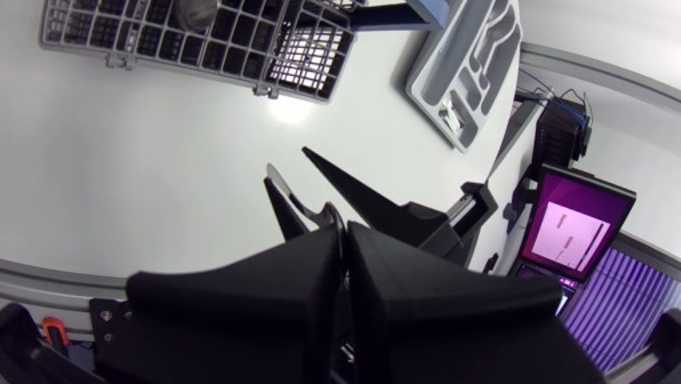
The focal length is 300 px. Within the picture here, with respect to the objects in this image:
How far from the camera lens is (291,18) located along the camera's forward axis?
183 millimetres

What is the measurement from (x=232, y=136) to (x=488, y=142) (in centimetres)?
71.6

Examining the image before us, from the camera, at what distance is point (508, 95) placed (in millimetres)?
772

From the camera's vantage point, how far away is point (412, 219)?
14.8 centimetres

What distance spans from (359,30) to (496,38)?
52.9 cm

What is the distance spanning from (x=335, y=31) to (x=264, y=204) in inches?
9.52

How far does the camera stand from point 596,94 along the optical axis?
1.061 metres

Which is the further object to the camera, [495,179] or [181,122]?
[495,179]

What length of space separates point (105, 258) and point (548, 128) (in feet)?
4.794

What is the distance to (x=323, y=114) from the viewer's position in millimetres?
379

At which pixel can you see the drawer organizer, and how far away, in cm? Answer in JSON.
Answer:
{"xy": [465, 44], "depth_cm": 46.3}

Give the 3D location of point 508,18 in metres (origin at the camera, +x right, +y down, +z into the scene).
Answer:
(0.391, -0.388, 0.532)

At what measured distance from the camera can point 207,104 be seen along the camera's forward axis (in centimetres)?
27.9

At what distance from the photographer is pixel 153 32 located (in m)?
0.134

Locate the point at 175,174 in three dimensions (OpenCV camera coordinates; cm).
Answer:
(-17.5, -1.5, 28.6)

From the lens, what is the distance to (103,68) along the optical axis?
0.194 metres

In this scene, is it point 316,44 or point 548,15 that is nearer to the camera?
point 316,44

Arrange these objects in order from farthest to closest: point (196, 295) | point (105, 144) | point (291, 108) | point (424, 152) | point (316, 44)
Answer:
point (424, 152), point (291, 108), point (105, 144), point (316, 44), point (196, 295)
